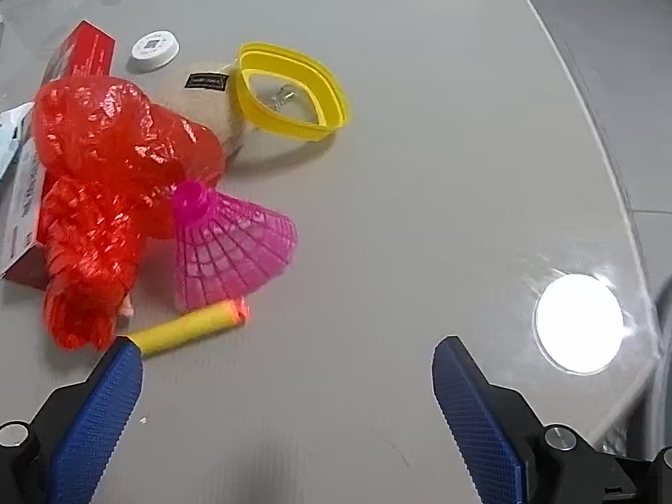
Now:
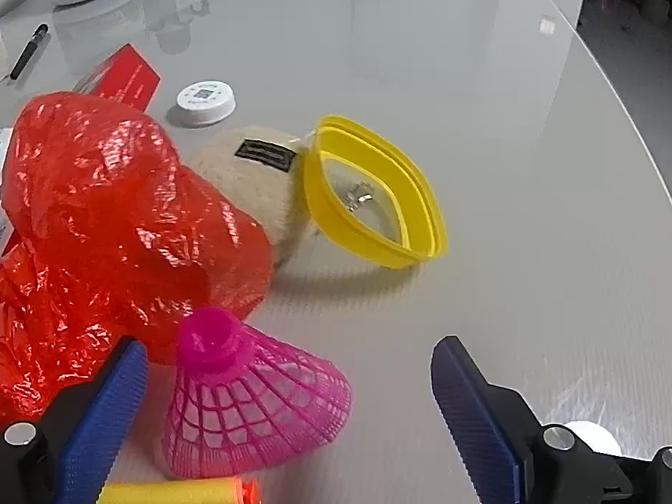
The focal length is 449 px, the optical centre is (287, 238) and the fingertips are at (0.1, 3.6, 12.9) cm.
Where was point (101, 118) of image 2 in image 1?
[97, 88]
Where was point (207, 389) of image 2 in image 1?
[196, 230]
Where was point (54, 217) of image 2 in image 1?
[84, 152]
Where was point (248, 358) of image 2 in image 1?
[217, 206]
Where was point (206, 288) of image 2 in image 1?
[183, 173]
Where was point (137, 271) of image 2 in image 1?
[139, 172]
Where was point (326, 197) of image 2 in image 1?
[253, 104]
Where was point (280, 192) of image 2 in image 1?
[221, 105]
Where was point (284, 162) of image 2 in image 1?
[221, 84]
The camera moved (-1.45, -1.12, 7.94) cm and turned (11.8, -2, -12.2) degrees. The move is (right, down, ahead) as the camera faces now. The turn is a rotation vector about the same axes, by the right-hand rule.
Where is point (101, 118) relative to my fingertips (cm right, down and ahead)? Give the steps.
In image 1: (97, 88)
Lens distortion: too large to triangulate
Depth by eye ~ 11.7 cm
Right of the camera ~ -5.3 cm
Down from the camera ~ -3.4 cm
From the fingertips = (right, down, depth) - fingertips = (-5.3, -3.4, 11.7) - (0.1, 3.6, 12.9) = (-5.4, -7.0, -1.2) cm
Between the fingers? no
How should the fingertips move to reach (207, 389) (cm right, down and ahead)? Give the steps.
In image 1: (196, 230)
Lens distortion: too large to triangulate
Depth by eye ~ 11.3 cm
Right of the camera ~ -2.1 cm
Down from the camera ~ 4.0 cm
From the fingertips = (right, down, depth) - fingertips = (-2.1, 4.0, 11.3) - (0.1, 3.6, 12.9) = (-2.2, 0.4, -1.6) cm
Between the fingers? maybe
